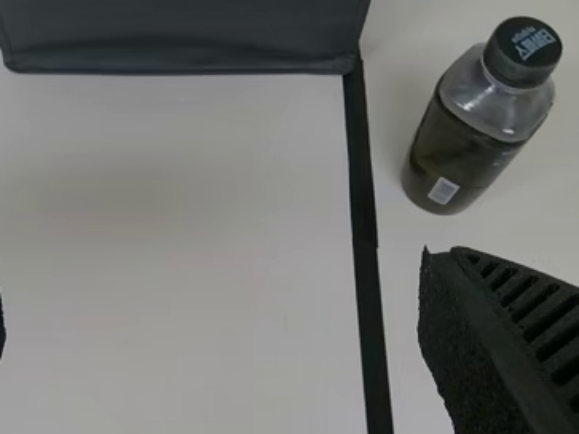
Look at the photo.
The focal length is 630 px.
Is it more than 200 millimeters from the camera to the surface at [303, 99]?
yep
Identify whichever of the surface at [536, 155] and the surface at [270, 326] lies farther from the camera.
the surface at [536, 155]
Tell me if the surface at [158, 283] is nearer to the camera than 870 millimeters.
yep
